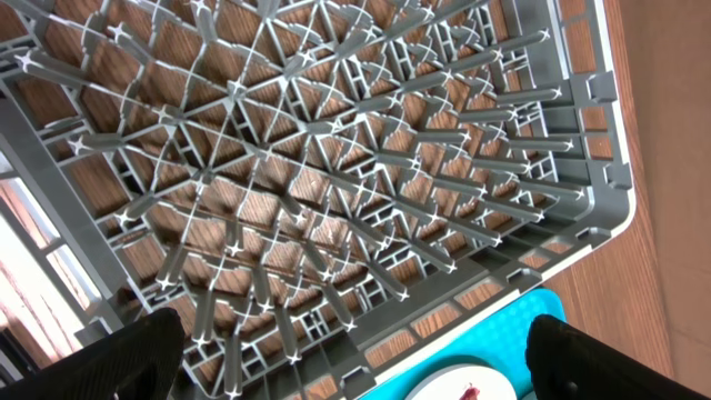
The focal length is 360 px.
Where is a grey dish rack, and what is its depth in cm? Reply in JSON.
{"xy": [563, 162], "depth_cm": 42.3}
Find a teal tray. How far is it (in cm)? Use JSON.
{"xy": [492, 343], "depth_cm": 47.7}
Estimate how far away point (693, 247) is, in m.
0.50
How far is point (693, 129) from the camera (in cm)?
44.1
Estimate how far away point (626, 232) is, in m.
0.53
